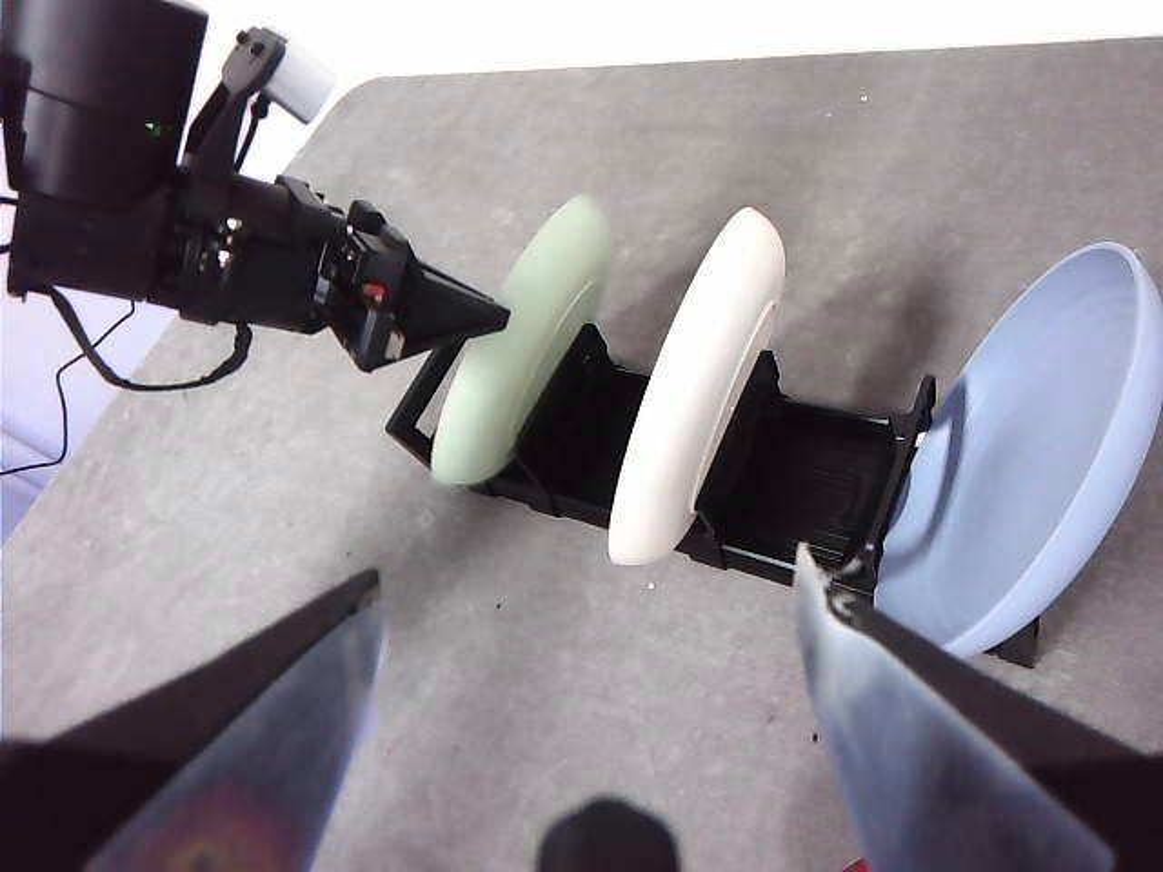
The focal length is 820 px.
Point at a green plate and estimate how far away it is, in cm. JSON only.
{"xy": [529, 346], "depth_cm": 44.1}
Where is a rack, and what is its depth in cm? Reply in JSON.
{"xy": [800, 480], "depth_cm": 49.1}
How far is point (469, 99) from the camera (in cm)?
88.1
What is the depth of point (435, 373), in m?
0.57
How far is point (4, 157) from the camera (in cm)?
29.8
